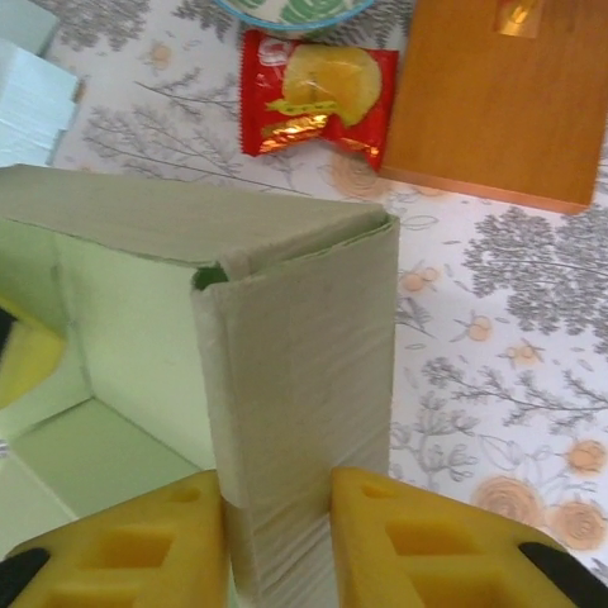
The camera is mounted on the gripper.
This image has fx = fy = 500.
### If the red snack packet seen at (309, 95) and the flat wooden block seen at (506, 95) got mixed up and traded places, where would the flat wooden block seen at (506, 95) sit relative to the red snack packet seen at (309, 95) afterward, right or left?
left

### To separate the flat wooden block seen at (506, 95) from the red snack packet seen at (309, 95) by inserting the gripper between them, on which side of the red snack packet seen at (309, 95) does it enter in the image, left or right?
right

